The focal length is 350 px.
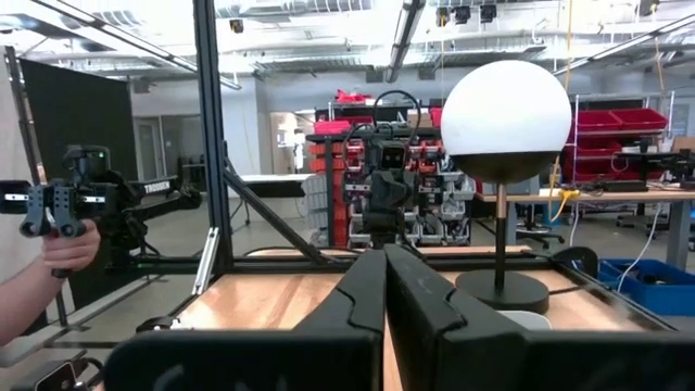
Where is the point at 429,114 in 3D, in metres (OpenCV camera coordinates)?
(0.519, -0.533, 2.276)

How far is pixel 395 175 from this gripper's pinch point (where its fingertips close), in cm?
51.3

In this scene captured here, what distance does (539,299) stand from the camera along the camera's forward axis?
1.795 ft

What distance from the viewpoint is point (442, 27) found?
4428 millimetres

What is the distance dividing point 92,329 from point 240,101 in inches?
144.41

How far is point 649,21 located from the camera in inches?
165.72

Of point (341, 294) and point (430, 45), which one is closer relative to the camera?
point (341, 294)

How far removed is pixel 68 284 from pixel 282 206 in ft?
9.499

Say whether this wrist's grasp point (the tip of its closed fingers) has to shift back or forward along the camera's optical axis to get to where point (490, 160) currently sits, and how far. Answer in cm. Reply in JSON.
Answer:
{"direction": "forward", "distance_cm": 42.4}

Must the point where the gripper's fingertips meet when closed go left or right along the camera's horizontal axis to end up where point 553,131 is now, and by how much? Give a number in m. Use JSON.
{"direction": "right", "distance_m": 0.286}

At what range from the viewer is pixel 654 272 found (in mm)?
2377

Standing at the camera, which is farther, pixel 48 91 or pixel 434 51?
pixel 434 51

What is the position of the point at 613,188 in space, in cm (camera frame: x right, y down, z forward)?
(176.7, -5.8, 233.6)

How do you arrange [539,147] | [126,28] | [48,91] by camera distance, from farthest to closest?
[126,28]
[48,91]
[539,147]

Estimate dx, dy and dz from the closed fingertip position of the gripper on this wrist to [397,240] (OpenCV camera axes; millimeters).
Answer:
(98, 78, 673)

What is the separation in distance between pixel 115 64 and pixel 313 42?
2752mm

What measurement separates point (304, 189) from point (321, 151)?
346mm

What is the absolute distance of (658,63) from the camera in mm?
4547

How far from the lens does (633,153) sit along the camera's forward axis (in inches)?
139.59

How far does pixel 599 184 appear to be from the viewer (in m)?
2.473

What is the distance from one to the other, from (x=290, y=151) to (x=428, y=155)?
3257 mm

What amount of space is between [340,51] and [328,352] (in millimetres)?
5142

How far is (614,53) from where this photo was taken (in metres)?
4.673

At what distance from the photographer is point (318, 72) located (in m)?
5.066

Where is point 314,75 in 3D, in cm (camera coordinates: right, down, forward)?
(-50.8, -177.2, 512.8)

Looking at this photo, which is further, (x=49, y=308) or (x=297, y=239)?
(x=49, y=308)

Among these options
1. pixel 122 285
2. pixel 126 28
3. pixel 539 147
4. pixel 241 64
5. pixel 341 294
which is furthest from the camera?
pixel 241 64
